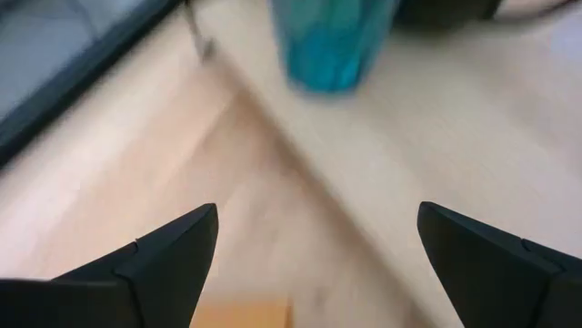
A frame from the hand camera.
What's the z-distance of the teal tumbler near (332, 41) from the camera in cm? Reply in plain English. The teal tumbler near (332, 41) appears at a camera distance of 15.8 cm.
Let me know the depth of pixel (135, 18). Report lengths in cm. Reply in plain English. Looking through the camera, pixel (135, 18) is about 28.3 cm away.
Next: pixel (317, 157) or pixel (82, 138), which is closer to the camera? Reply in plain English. In the depth comparison of pixel (317, 157) and pixel (82, 138), the closer one is pixel (317, 157).
